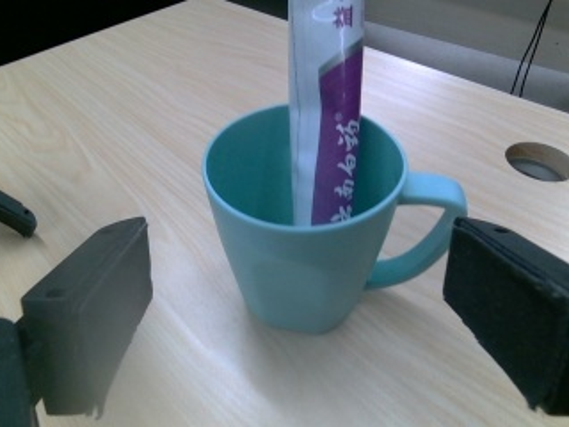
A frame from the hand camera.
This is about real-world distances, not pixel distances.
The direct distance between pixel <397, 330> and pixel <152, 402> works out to 137 millimetres.
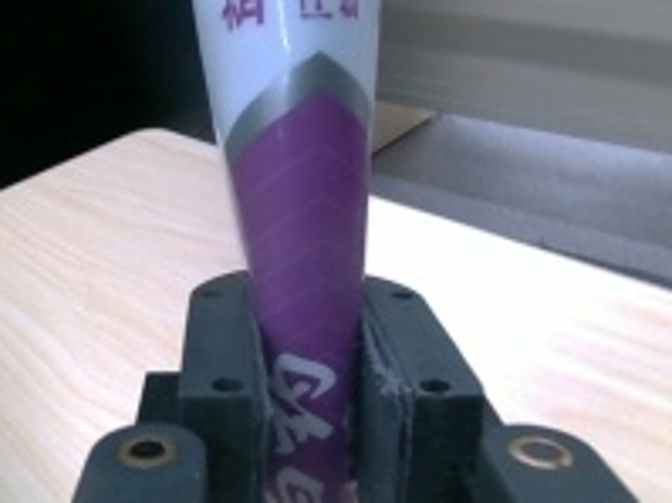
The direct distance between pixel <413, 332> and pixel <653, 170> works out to 1923 millimetres.
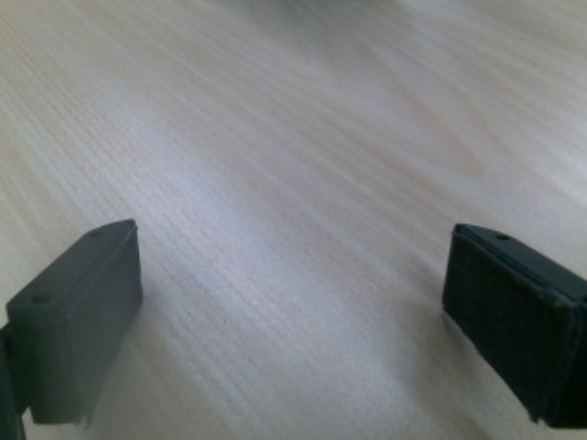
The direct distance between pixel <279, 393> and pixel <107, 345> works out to 43 millimetres.
